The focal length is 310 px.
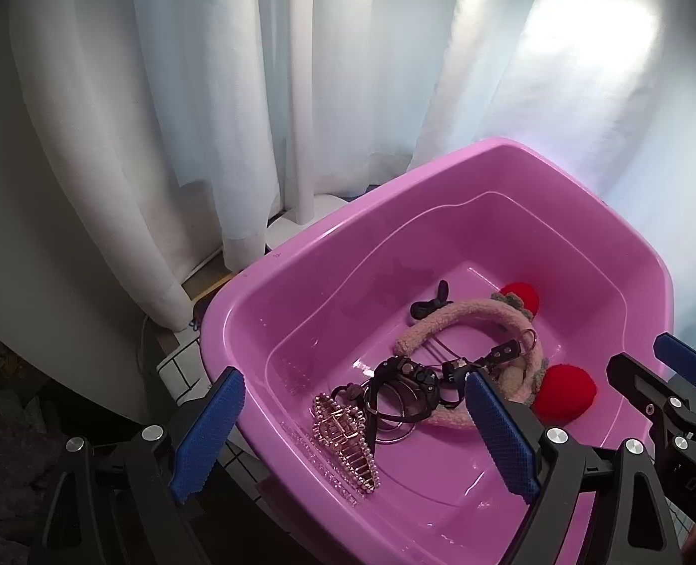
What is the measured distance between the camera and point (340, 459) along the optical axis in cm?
24.9

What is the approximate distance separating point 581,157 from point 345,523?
353 mm

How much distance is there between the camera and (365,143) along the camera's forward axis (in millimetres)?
401

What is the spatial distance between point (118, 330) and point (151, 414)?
0.264m

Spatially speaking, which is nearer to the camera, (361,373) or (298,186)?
(361,373)

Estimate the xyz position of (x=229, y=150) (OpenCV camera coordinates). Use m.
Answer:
(-0.106, -0.118, 0.243)

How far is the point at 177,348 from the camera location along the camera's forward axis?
1.082ft

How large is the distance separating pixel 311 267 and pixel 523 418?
0.463 feet

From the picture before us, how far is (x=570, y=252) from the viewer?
0.922 feet

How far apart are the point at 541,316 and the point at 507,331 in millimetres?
77

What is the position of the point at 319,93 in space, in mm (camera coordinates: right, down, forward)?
(-32, -204, 287)

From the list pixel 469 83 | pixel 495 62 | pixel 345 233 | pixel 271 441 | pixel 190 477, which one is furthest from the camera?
pixel 469 83

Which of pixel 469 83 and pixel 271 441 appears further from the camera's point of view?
pixel 469 83

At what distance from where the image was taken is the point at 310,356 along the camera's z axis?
0.831 feet

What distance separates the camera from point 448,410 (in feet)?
0.859

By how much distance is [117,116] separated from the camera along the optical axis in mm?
190

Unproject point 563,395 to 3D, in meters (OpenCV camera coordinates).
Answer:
(0.192, 0.100, 0.210)

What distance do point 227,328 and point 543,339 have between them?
0.380 meters

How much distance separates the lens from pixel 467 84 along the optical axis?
0.898ft

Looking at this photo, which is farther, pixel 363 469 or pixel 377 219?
pixel 363 469

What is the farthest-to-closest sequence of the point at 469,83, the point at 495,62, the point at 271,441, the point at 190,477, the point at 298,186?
the point at 298,186 > the point at 469,83 > the point at 495,62 > the point at 271,441 > the point at 190,477

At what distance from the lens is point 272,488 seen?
133mm

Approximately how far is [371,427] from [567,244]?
0.952 ft
